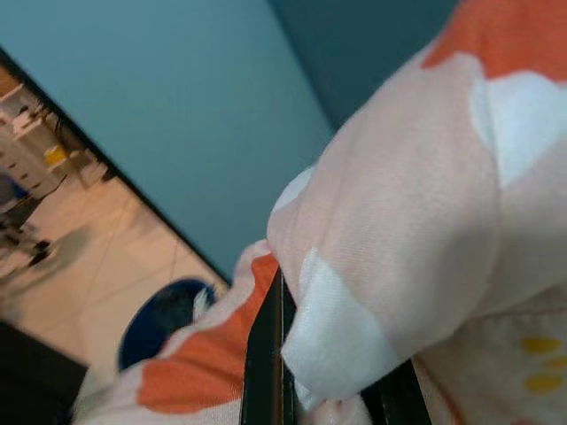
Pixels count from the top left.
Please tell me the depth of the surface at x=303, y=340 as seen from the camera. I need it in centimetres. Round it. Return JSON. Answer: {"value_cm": 6}
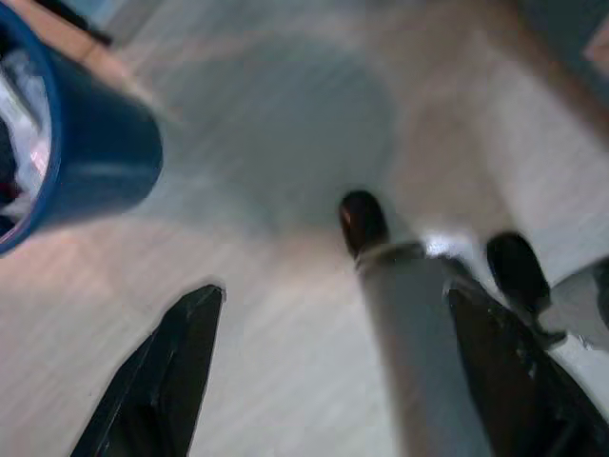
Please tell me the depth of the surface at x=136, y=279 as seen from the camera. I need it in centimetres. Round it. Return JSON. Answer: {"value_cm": 65}
